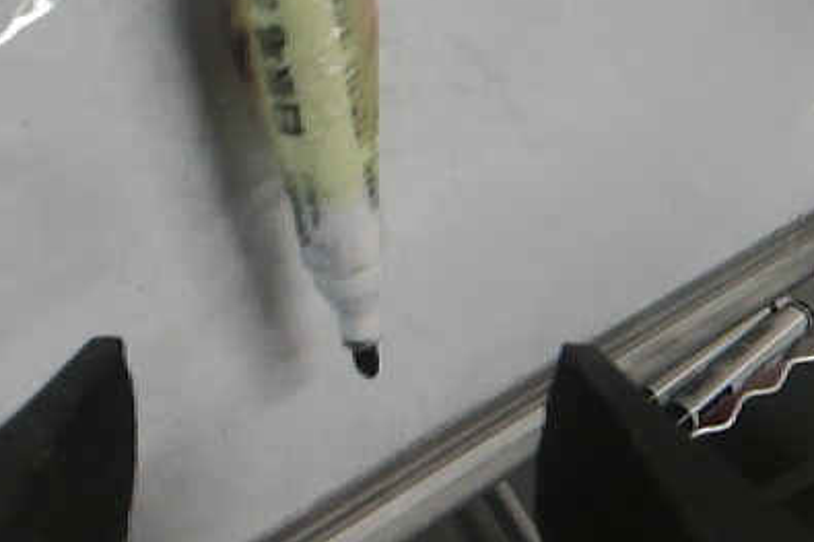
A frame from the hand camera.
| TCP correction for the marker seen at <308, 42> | Left by 0.5 cm, then up by 2.8 cm. |
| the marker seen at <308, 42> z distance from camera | 15.7 cm. |
